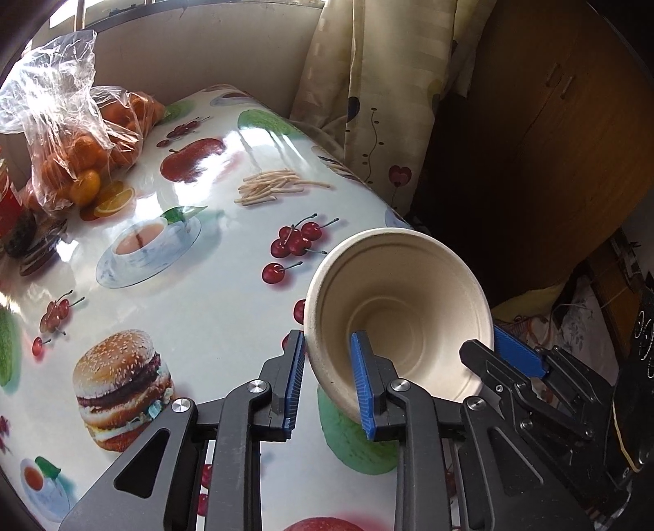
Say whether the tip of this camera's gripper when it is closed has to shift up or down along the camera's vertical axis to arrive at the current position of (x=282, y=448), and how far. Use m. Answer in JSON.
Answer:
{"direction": "down", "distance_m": 0.076}

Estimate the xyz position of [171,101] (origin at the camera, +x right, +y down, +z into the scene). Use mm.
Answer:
(-288, -324, 319)

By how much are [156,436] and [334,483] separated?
0.128m

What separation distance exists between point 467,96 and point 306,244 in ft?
2.538

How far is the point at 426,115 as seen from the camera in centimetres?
32.3

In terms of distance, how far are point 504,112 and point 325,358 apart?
825mm

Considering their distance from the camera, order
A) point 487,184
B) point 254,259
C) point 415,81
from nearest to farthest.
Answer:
point 254,259, point 415,81, point 487,184

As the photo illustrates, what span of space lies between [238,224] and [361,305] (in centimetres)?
12.4

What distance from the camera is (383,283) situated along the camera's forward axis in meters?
0.175

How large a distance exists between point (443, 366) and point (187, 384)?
0.176 meters

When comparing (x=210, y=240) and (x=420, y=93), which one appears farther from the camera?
(x=420, y=93)

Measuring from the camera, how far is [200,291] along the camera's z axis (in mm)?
171

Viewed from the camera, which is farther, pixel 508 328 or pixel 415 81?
pixel 508 328

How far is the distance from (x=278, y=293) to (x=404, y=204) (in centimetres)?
36.1

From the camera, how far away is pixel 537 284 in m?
0.629

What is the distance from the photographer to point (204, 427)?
0.062 meters

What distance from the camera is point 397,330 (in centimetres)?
17.9

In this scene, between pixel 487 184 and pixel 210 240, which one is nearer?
pixel 210 240

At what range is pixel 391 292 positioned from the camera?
0.179 meters

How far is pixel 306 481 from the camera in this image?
0.397 feet

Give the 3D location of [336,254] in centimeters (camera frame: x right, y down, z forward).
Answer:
(0.7, -1.2, 14.8)

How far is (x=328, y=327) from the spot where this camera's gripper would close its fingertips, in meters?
0.017

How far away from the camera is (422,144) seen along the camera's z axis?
0.367 m

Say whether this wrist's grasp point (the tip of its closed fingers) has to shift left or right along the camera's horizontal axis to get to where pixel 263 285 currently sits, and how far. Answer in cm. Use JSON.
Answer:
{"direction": "left", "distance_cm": 4.6}

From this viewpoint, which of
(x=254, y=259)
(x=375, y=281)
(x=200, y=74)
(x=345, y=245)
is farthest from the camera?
(x=200, y=74)

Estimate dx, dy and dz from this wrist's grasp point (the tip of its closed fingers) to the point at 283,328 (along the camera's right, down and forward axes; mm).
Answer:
(-29, 3, 41)

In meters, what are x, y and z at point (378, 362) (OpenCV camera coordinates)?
(0.021, 0.036, 0.096)
